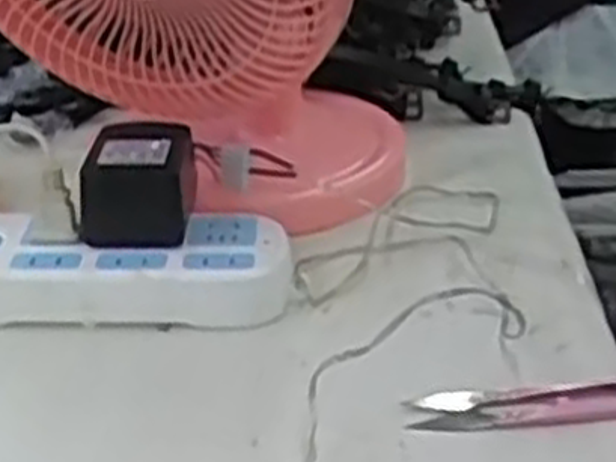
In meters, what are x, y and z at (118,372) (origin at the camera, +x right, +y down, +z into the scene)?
(-0.088, 0.066, 0.502)

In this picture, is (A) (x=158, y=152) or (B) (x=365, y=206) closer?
(A) (x=158, y=152)

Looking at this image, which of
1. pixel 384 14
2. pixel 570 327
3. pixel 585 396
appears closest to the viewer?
pixel 585 396

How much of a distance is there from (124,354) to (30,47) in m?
0.203

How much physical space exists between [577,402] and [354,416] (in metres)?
0.092

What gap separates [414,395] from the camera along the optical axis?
18.55 inches

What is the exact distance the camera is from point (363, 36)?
76.5cm

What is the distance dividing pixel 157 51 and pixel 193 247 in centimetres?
12.0

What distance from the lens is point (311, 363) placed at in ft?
1.645

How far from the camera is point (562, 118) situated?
52.98 inches

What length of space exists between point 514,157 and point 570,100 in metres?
0.658

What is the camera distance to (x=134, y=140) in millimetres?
542

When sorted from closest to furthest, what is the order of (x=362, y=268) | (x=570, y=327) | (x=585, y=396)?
(x=585, y=396)
(x=570, y=327)
(x=362, y=268)

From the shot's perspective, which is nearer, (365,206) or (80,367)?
(80,367)

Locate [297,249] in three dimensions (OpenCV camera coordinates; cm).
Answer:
(-0.6, 0.9, 57.4)

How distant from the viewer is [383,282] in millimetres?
574

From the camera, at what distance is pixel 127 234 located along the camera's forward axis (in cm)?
53.5

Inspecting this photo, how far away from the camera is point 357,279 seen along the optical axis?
1.866ft

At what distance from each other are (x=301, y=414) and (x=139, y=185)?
5.83 inches

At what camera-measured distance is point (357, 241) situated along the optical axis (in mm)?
590

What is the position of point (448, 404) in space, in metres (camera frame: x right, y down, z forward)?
(0.059, 0.073, 0.469)

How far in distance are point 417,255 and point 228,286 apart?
11.7 centimetres
